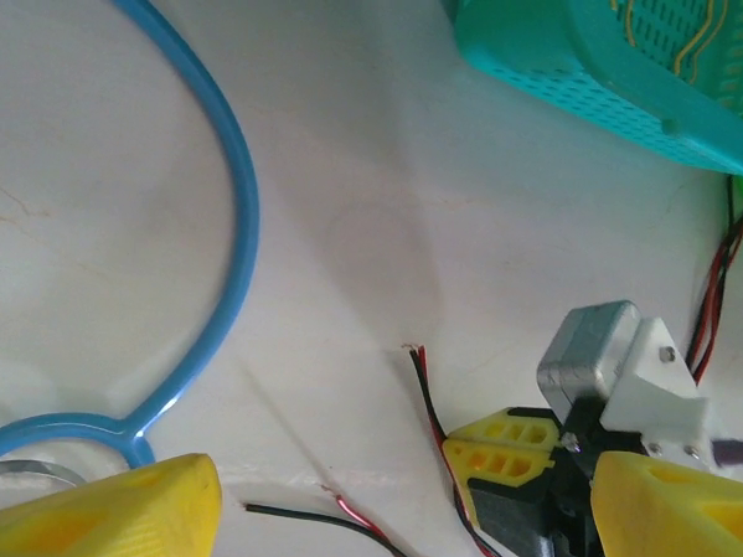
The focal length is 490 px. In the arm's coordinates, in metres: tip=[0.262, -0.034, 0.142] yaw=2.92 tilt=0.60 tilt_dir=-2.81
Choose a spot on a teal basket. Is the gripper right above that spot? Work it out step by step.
Teal basket: at (723, 81)
Where the gripper would land: (251, 344)
Gap right in the image ≈ 0.296 m
Gap up in the image ≈ 0.134 m
Image right, in the arm's axes = (cos(yaw), sin(yaw)) = (cos(2.92), sin(2.92)) = (-0.976, 0.220)
Image up, in the arm's axes = (-sin(yaw), cos(yaw)) = (-0.220, -0.976)
Move = gap right · image right + gap up · image up = 0.296 · (-0.976, 0.220) + 0.134 · (-0.220, -0.976) = (-0.318, -0.066) m
New position = tip + move = (0.262, -0.034) + (-0.318, -0.066) = (-0.056, -0.100) m
Length of the move = √((-0.318)² + (-0.066)²) = 0.325 m
Lined up (within 0.02 m)? 0.325 ≥ 0.02, so no
